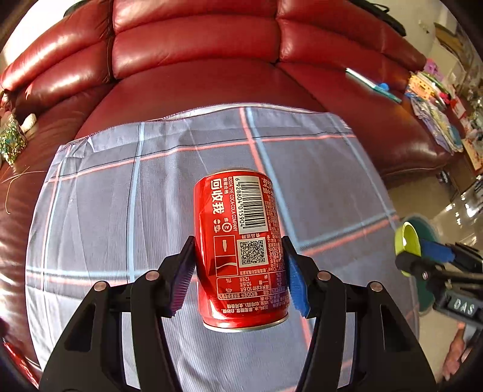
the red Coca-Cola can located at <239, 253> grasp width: 47 mm.
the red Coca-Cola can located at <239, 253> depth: 91 mm.
